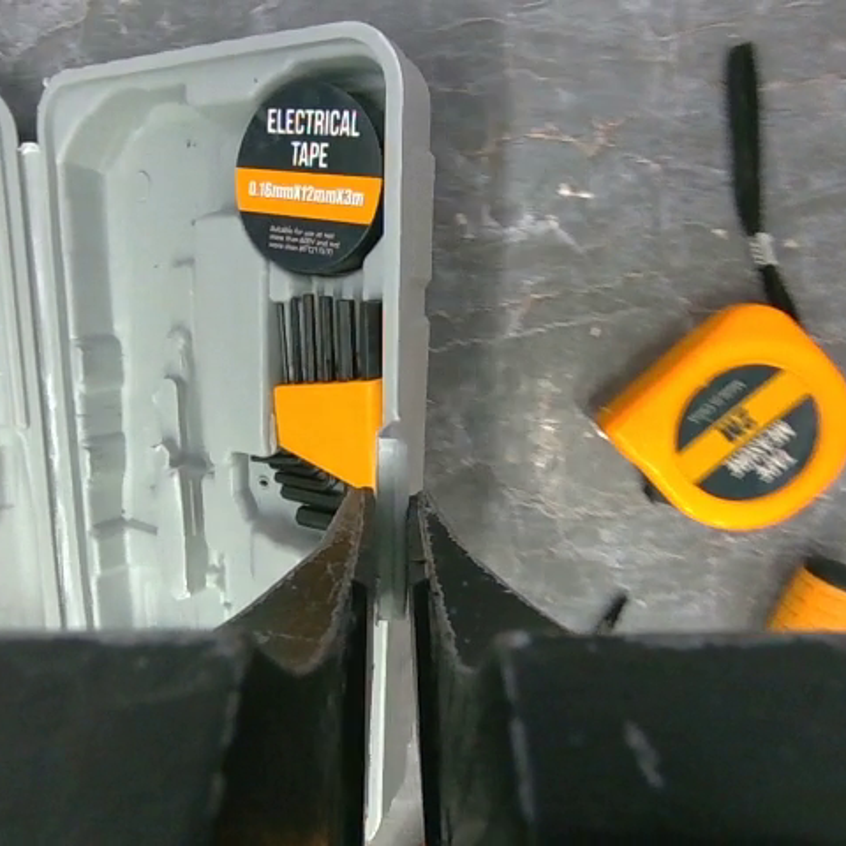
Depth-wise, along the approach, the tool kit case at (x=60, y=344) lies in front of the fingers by 70 millimetres.
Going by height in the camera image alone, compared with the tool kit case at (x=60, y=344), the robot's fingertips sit lower.
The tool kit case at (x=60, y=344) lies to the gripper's left.
